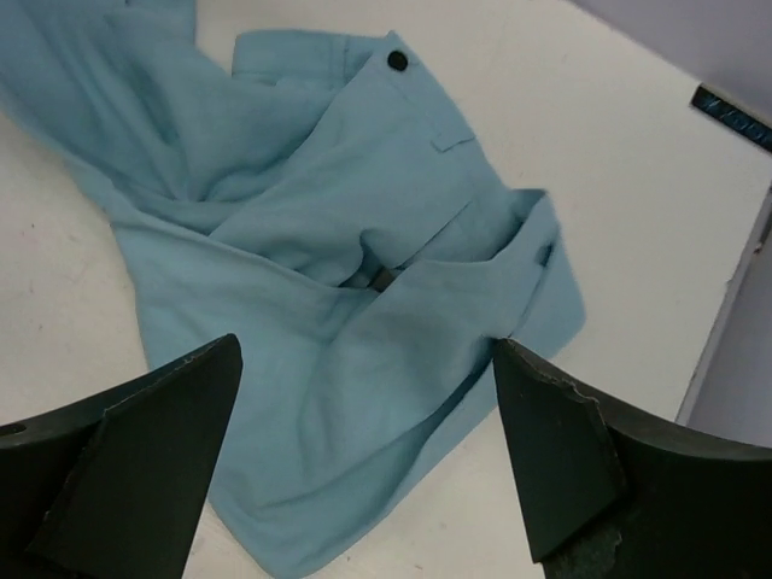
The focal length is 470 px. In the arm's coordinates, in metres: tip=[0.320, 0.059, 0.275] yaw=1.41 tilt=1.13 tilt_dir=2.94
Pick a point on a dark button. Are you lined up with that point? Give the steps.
Dark button: at (398, 60)
Where the gripper would land if lowered vertically: (348, 385)
Error right in the picture ≈ 0.033 m
Error up in the picture ≈ 0.266 m
Picture right, in the arm's axes = (cos(yaw), sin(yaw)) = (cos(1.41), sin(1.41)) = (0.160, 0.987)
Picture up, in the arm's axes = (-sin(yaw), cos(yaw)) = (-0.987, 0.160)
Move = error right × picture right + error up × picture up = 0.033 × (0.160, 0.987) + 0.266 × (-0.987, 0.160) = (-0.257, 0.075) m
Target = tip + move = (0.320, 0.059) + (-0.257, 0.075) = (0.063, 0.134) m
Distance to move = √((-0.257)² + 0.075²) = 0.268 m
Lined up (within 0.02 m)? 0.268 ≥ 0.02, so no
